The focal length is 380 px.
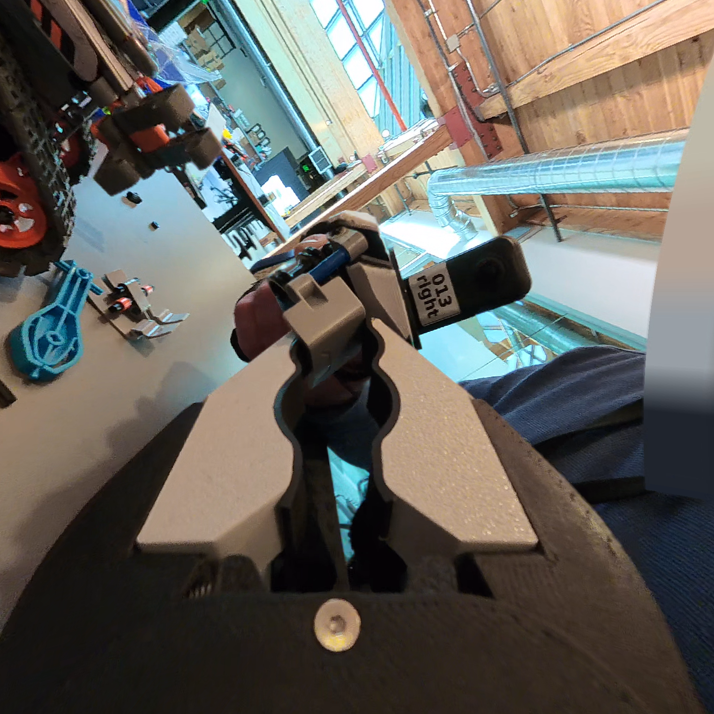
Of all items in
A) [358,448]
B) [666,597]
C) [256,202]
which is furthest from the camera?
[256,202]

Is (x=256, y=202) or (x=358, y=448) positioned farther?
(x=256, y=202)

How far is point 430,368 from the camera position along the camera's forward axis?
10.6 centimetres

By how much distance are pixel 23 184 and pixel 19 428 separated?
0.106 m

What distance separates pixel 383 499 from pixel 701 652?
22.1 cm

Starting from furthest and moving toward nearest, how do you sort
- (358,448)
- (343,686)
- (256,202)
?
1. (256,202)
2. (358,448)
3. (343,686)

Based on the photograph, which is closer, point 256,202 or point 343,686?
point 343,686

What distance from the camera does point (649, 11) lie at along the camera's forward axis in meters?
2.099

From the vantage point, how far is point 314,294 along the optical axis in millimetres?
126

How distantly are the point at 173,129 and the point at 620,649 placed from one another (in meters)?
0.183

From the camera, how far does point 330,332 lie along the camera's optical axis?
0.120m

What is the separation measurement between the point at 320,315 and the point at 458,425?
2.24 inches

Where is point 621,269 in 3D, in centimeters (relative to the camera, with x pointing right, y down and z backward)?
(194.3, -64.2, -290.5)

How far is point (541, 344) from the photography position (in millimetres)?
3733

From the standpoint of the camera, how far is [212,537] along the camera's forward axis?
6.2cm

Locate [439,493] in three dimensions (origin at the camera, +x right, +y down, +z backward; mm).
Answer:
(15, 26, -71)

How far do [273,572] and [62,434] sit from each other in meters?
0.119

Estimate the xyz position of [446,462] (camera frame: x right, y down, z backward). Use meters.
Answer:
(0.018, 0.022, -0.078)

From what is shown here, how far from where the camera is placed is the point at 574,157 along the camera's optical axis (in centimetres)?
222.6

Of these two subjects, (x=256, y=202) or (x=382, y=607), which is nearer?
(x=382, y=607)

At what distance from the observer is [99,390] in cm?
18.3

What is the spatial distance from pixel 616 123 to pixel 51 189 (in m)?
3.697

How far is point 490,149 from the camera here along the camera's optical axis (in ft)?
12.778
